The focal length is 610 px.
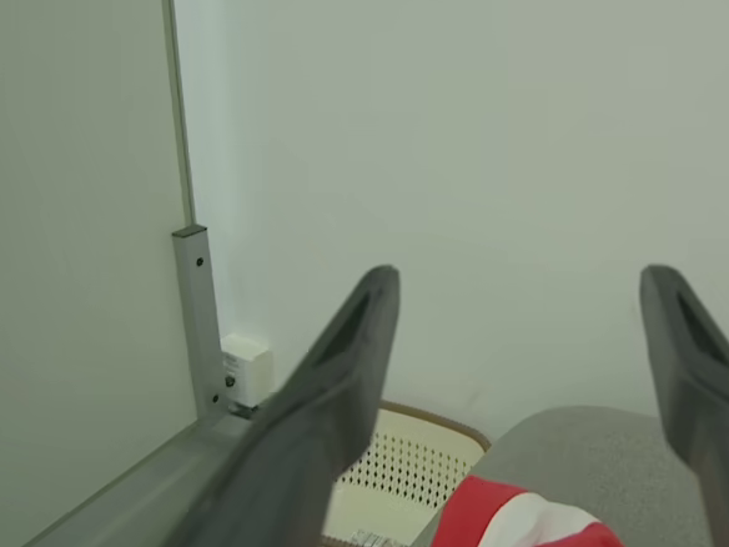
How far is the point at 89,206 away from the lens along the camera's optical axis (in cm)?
72.5

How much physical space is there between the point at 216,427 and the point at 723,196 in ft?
2.522

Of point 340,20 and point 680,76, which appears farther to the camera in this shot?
point 340,20

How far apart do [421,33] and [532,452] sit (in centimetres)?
43.3

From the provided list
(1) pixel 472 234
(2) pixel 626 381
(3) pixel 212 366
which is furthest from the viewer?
(3) pixel 212 366

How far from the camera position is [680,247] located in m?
0.538

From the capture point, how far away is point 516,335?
67.4cm

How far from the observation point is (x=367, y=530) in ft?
2.604

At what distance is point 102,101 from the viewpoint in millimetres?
707

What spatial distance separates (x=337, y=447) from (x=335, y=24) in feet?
2.237

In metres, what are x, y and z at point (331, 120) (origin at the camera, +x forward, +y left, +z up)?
(0.738, 0.040, 0.181)

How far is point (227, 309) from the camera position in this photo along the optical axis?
925mm

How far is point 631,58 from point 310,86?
380 millimetres

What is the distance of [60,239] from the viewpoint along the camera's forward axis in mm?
711

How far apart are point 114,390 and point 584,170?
606 mm

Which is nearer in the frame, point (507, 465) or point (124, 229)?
point (507, 465)

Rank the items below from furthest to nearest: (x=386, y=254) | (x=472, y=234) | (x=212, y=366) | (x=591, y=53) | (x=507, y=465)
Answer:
1. (x=212, y=366)
2. (x=386, y=254)
3. (x=472, y=234)
4. (x=591, y=53)
5. (x=507, y=465)

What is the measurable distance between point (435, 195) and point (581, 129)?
0.608 feet

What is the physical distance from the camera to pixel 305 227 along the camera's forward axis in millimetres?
810

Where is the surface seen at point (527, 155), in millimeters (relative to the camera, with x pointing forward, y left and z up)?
(606, -163, 121)

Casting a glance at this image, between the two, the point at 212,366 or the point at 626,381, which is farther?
the point at 212,366

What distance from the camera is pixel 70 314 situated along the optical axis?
74.3 centimetres

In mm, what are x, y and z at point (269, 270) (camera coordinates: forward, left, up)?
(871, 125, 6)
